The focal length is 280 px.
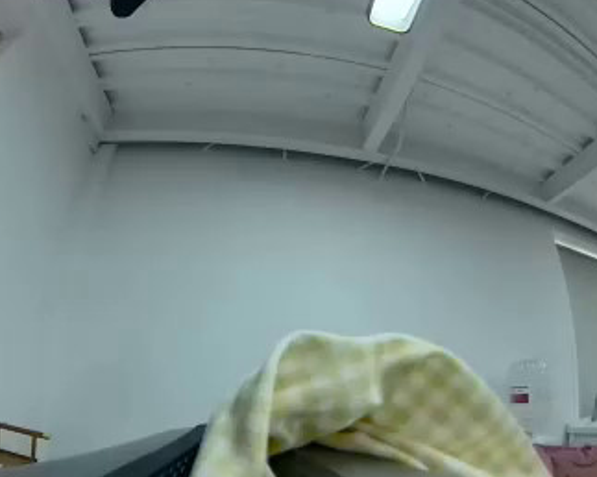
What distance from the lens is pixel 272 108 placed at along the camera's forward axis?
1.882 m

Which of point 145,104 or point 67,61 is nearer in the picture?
point 67,61

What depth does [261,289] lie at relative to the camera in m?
1.576

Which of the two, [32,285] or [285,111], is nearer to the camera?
[32,285]

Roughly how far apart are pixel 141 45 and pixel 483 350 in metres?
2.848

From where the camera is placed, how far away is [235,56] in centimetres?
154.5

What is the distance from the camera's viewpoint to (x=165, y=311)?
1401 mm

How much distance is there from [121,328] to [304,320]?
105.5 centimetres

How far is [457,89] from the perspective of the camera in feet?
5.611

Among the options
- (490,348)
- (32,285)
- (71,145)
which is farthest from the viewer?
(490,348)

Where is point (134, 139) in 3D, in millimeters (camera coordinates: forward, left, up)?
(1792, 1143, 765)

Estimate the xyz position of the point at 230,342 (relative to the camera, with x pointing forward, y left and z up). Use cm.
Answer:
(139.6, 35.8, -55.9)

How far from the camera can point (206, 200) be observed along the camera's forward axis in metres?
1.788

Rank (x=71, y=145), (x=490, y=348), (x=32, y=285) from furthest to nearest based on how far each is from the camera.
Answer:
(x=490, y=348) > (x=71, y=145) > (x=32, y=285)

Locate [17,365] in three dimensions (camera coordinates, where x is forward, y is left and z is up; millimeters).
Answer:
(950, 1541, -647)

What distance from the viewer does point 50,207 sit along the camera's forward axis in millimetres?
1300

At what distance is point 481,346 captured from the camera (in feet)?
5.553

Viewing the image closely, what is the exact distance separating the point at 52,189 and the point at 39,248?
378mm

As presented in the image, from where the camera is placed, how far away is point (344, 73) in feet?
5.497

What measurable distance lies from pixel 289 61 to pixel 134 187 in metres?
1.289

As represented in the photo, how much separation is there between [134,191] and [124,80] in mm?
757

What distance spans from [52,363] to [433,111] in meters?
2.909
